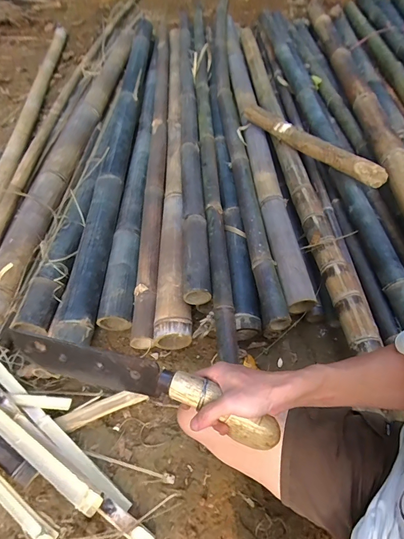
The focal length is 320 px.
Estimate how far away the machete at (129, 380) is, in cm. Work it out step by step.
Edges: (9, 330), (280, 432)
Actual size ≈ 38.4 cm
Size in pixels = √((280 - 9)² + (432 - 330)²) = 290 px
Depth = focal length × actual size / size in pixels = 320 × 38.4 / 290 = 42.4 cm
